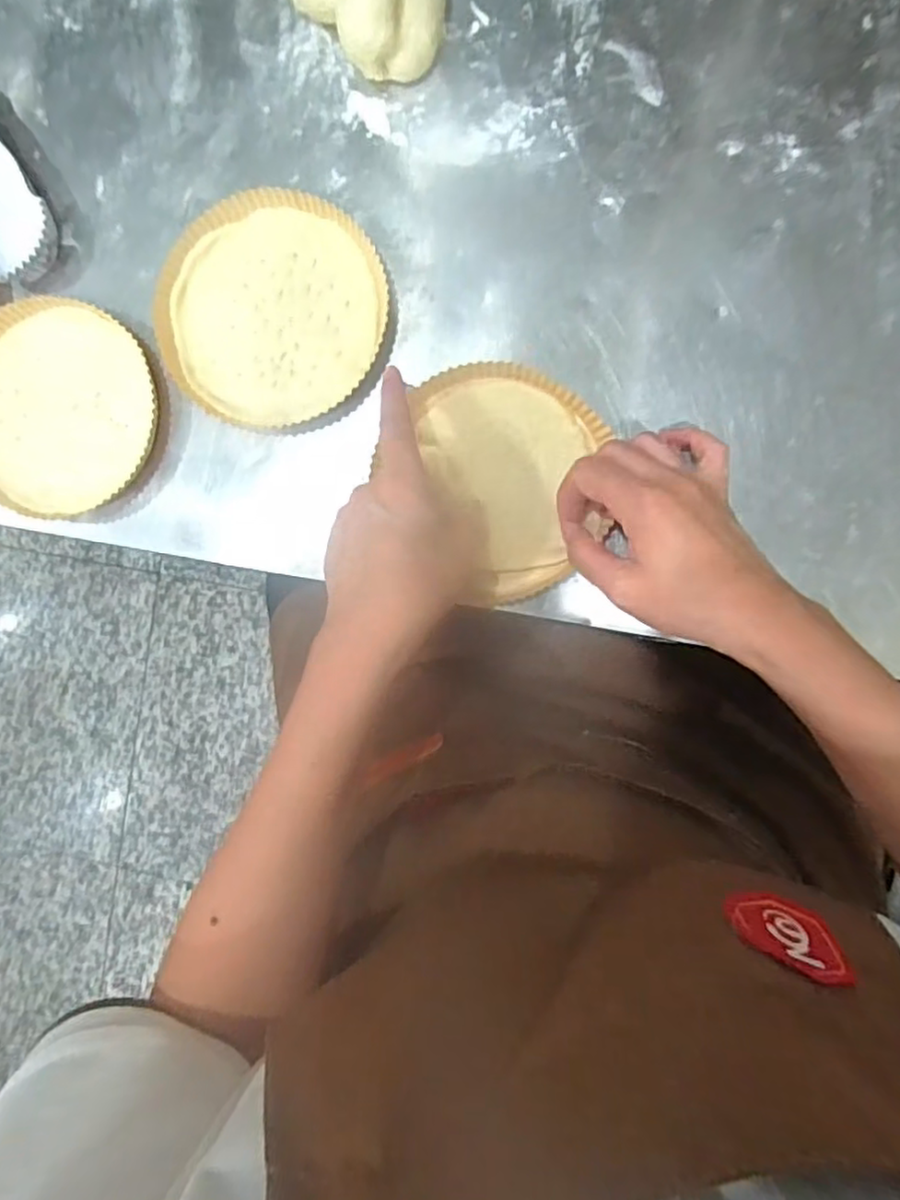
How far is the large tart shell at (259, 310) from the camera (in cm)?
43.4
